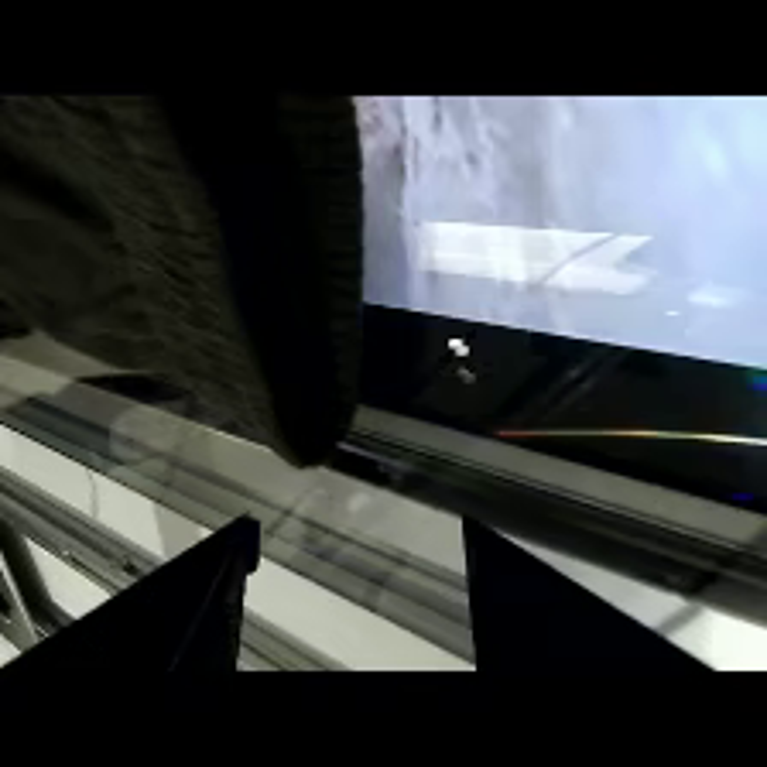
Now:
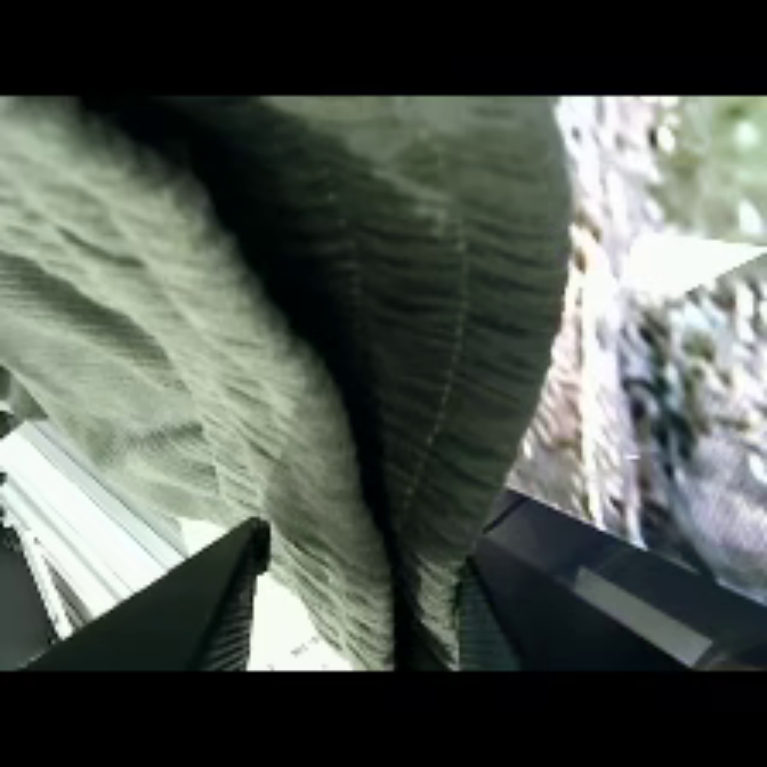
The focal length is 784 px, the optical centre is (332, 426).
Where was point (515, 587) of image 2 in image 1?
on the gripper
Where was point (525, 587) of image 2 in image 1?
on the gripper
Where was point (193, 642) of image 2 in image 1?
on the gripper
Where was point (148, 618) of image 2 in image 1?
on the gripper
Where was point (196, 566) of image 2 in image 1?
on the gripper
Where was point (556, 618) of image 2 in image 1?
on the gripper
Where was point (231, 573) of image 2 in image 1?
on the gripper
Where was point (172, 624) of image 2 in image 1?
on the gripper
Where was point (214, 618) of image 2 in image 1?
on the gripper
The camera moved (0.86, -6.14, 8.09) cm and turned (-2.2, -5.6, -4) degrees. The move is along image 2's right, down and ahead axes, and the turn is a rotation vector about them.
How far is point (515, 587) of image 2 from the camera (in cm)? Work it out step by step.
Same point in image 1: it moves with the camera, so can't triangulate
Estimated depth: about 12.9 cm
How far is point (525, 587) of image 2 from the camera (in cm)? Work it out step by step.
Same point in image 1: it moves with the camera, so can't triangulate
Estimated depth: about 12.9 cm
